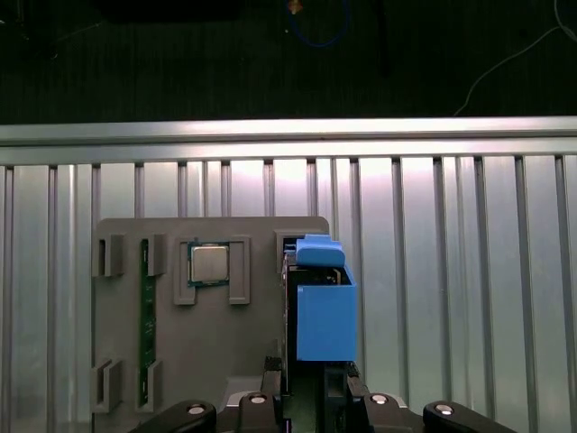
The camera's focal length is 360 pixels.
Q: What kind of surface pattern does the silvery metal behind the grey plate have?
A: Parallel vertical ridges and grooves
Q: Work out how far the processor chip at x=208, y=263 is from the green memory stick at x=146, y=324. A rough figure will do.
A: The distance is about 0.07 metres.
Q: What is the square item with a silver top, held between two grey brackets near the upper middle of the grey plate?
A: A processor chip
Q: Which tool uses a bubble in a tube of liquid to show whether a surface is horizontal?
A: A spirit level
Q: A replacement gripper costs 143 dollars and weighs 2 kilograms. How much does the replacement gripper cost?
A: 143 dollars
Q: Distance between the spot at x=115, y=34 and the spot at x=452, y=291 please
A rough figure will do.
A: Estimated: 1.26 metres.
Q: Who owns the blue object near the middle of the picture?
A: Can't tell from the photo
